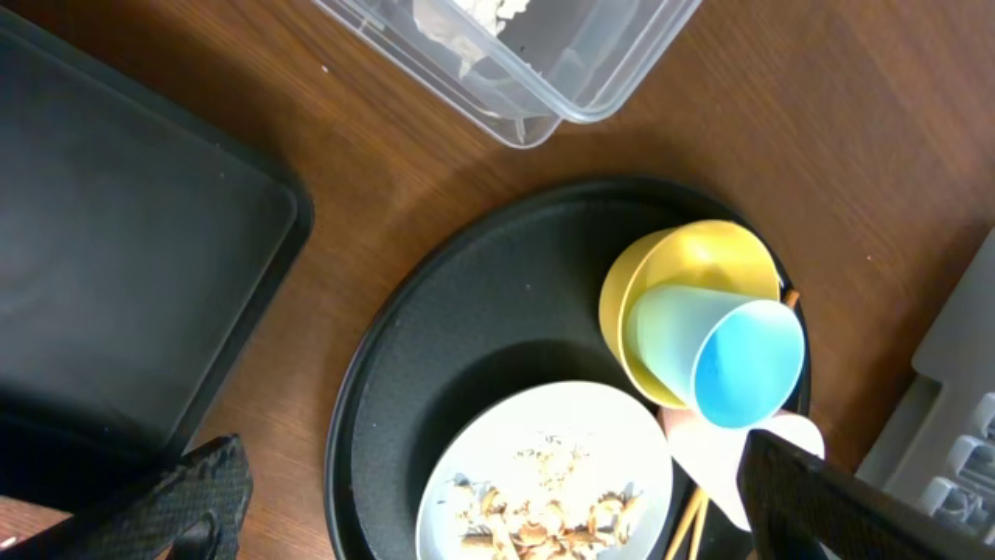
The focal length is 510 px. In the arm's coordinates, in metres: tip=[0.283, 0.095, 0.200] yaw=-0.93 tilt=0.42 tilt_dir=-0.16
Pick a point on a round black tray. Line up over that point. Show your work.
Round black tray: pixel (482, 333)
Spot straight below the gripper: (384, 280)
Gap right in the image ~ 0.060 m
Gap up in the image ~ -0.036 m
Image right, in the arm's axes = (cos(yaw), sin(yaw)) = (cos(-0.93), sin(-0.93)) = (0.598, -0.802)
Image up, in the arm's axes = (-sin(yaw), cos(yaw)) = (0.802, 0.598)
Move = gap right * image right + gap up * image up = 0.060 * (0.598, -0.802) + (-0.036) * (0.802, 0.598) = (0.007, -0.070) m
Target = tip + move = (0.283, 0.095) + (0.007, -0.070) = (0.290, 0.025) m
Distance to move = sqrt(0.007**2 + (-0.070)**2) = 0.070 m
Already lined up (within 0.02 m)? 0.070 >= 0.02, so no
